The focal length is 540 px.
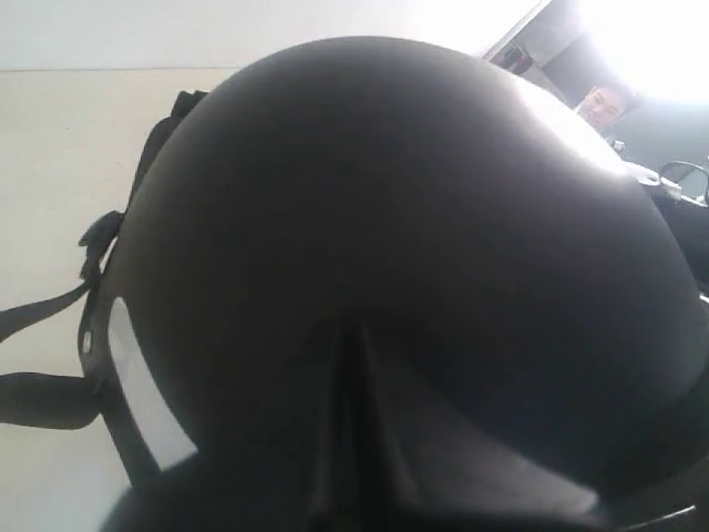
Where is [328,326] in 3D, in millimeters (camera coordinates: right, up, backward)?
(-5, -17, -110)

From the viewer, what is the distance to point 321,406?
80mm

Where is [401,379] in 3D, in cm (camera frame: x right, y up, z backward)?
(0.8, -2.3, -9.0)

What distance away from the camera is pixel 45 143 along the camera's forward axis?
0.545m

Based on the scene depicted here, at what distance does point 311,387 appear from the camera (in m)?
0.086

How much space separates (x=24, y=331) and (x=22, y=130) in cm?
21.5

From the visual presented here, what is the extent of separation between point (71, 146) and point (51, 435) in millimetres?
300

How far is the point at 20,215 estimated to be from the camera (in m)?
0.490

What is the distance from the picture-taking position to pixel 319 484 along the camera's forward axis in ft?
0.186

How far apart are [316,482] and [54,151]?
0.582 meters

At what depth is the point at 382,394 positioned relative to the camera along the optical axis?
8.3 centimetres

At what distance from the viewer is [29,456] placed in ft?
1.219

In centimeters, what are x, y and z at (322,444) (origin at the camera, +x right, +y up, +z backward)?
(-0.4, -2.5, -6.8)

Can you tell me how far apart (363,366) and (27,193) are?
1.684 ft

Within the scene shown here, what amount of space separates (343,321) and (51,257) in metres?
0.460

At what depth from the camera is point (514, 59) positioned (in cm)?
303.2

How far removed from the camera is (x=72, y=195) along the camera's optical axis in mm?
534
